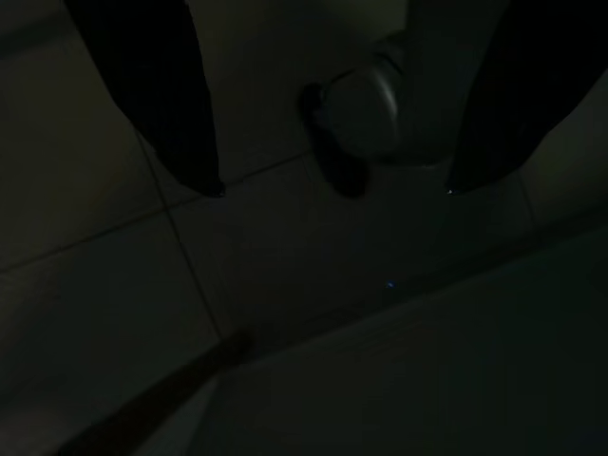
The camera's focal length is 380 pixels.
Between the point at (360, 86) and the point at (105, 241), the one that comes first in depth is the point at (360, 86).
From the point at (186, 308) to the point at (381, 313) it is 31.4 cm.
The point at (275, 142) lies at a distance from the point at (360, 86) of about 33.5 cm.
The range from the camera to the point at (186, 308) is 62.0 cm.
Along the camera's viewing axis, the point at (275, 142) is 60.0 cm out.
The point at (288, 157) appears at a camera distance of 60.1 cm.
The range from the camera to the point at (381, 313) is 55.2 cm.
